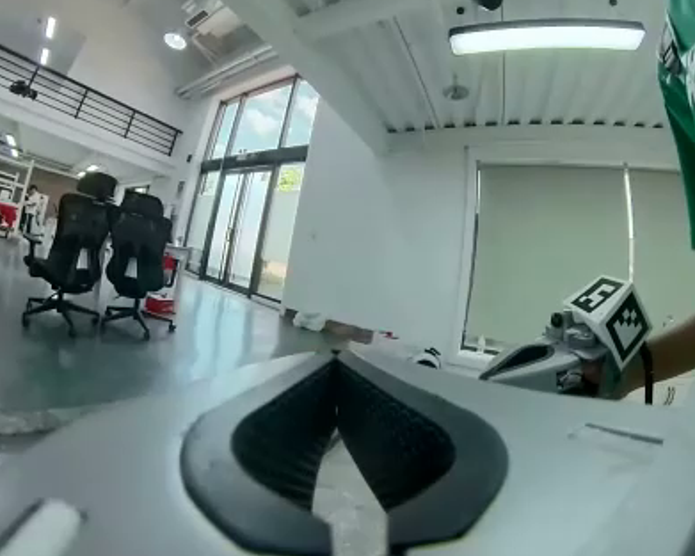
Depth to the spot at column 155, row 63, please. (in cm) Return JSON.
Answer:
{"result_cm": 429.6}
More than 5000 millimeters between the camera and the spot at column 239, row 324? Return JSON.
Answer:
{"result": false}
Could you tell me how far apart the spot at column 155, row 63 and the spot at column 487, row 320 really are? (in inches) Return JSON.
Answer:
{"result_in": 335.0}
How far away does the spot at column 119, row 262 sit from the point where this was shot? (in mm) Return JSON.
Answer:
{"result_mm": 1670}
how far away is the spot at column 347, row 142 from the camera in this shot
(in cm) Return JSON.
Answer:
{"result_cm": 341.0}
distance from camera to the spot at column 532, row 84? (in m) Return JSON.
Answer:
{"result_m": 1.659}
